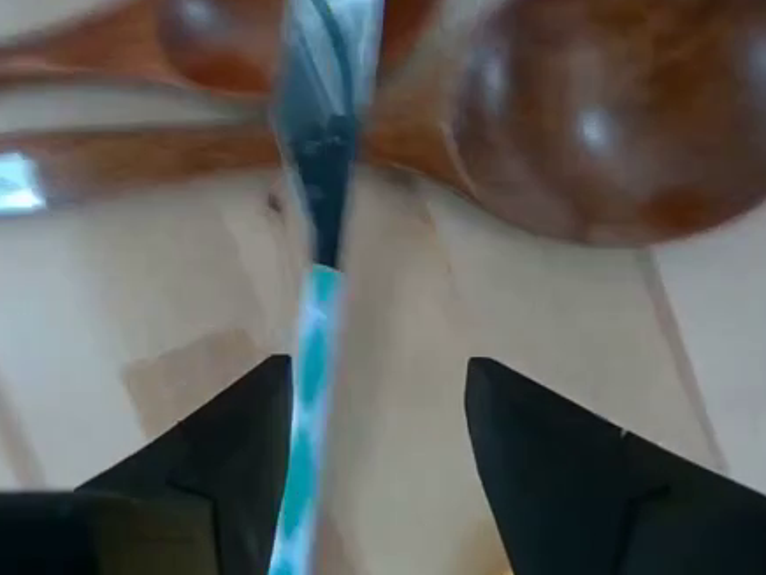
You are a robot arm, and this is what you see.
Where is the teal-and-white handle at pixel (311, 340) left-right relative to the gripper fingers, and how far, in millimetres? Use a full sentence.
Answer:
Taken left-right from the claw, the teal-and-white handle at pixel (311, 340) is located 14 millimetres left.
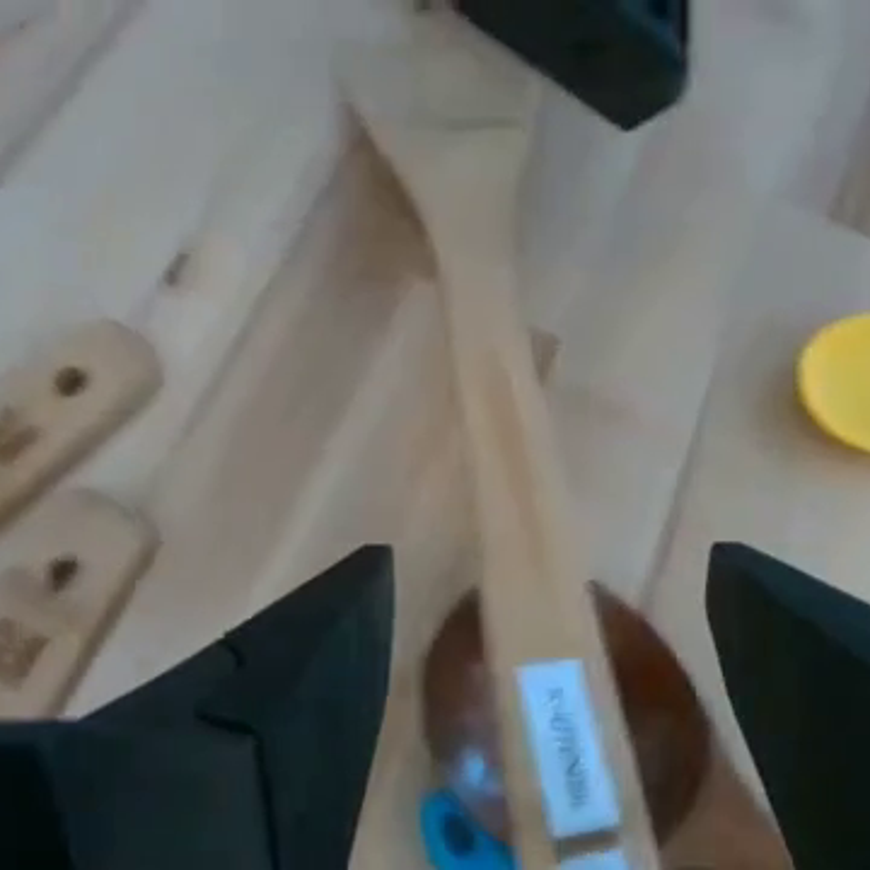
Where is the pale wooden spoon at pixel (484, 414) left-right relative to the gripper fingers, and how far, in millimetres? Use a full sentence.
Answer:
Taken left-right from the claw, the pale wooden spoon at pixel (484, 414) is located 11 millimetres left.
